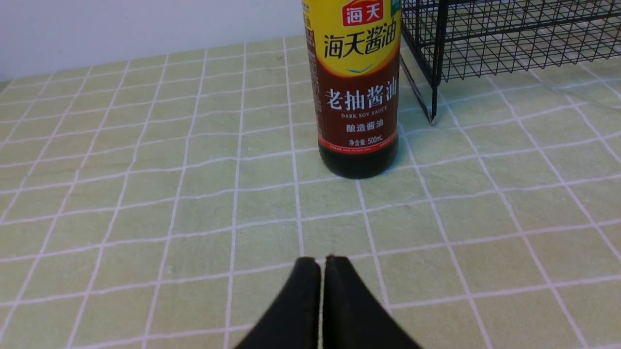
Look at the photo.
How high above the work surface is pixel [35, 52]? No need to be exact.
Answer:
3 centimeters
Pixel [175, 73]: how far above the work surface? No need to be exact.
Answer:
0 centimeters
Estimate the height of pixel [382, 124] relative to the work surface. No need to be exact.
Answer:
5 centimeters
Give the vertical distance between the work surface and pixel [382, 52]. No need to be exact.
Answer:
10 centimeters
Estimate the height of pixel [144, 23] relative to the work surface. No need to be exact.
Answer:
4 centimeters
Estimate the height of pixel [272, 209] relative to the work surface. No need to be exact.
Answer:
0 centimeters
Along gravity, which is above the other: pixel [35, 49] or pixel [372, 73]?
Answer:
pixel [372, 73]
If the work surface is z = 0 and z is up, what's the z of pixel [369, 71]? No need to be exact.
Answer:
9 centimeters
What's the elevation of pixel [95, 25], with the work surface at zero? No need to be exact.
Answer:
5 centimeters
